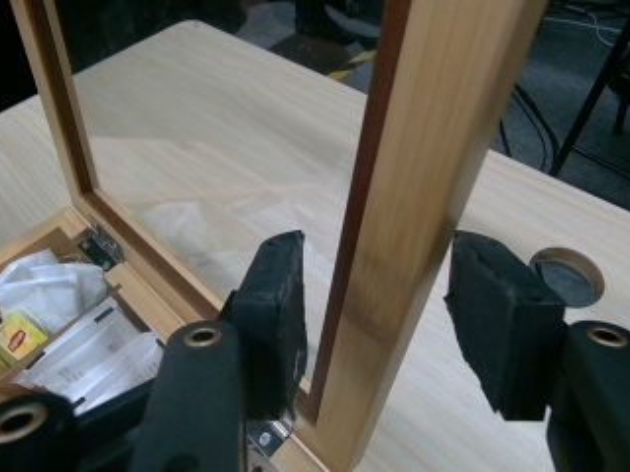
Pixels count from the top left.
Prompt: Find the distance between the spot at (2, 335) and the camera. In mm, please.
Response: Roughly 237 millimetres.

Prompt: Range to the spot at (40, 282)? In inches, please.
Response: Approximately 9.4 inches.

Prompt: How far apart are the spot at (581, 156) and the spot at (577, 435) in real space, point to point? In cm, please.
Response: Approximately 135.7 centimetres.

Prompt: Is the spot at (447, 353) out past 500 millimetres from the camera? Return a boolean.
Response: False

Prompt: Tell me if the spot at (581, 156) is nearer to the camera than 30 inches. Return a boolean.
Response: False

